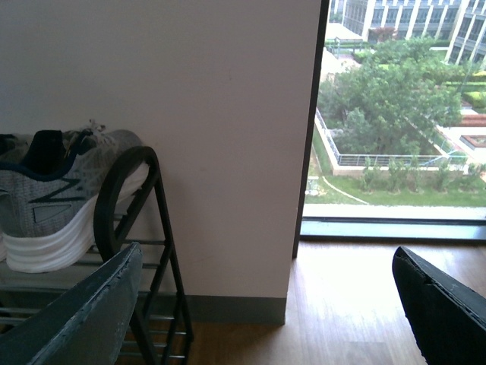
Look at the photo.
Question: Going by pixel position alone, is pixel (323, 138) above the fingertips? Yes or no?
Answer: yes

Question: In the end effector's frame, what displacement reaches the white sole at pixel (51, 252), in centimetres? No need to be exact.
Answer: 20 centimetres to the left; 14 centimetres down; 15 centimetres forward

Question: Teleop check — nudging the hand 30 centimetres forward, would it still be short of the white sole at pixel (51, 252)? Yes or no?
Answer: no

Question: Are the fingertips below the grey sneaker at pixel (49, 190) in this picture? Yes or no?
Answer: yes

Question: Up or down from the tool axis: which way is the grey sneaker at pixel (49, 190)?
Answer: down

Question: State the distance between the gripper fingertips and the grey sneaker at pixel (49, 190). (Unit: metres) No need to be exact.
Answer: 0.28 metres

